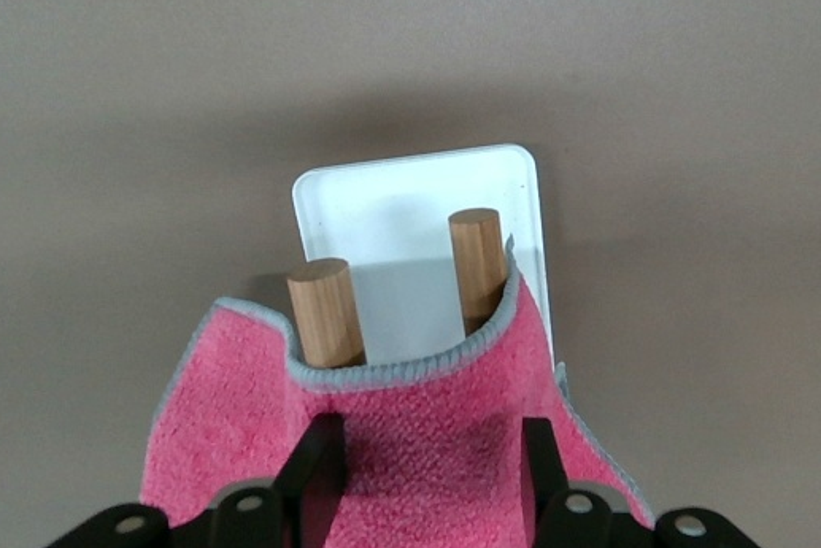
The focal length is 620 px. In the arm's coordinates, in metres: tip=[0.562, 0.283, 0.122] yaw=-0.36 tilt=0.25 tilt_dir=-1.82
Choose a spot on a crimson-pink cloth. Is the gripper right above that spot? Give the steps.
Crimson-pink cloth: pixel (427, 518)
Going straight down, the gripper lands at: (431, 449)
Offset right in the image ≈ -0.001 m
Offset up in the image ≈ -0.007 m
Image right, in the arm's axes = (cos(yaw), sin(yaw)) = (cos(-0.36), sin(-0.36)) = (0.936, -0.352)
Image up, in the arm's axes = (-sin(yaw), cos(yaw)) = (0.352, 0.936)
Move = offset right · image right + offset up · image up = -0.001 · (0.936, -0.352) + (-0.007) · (0.352, 0.936) = (-0.003, -0.006) m
Goal = tip + move = (0.562, 0.283) + (-0.003, -0.006) = (0.559, 0.277) m
Length of the move = √((-0.003)² + (-0.006)²) = 0.007 m
Lined up (within 0.02 m)? 0.007 < 0.02, so yes
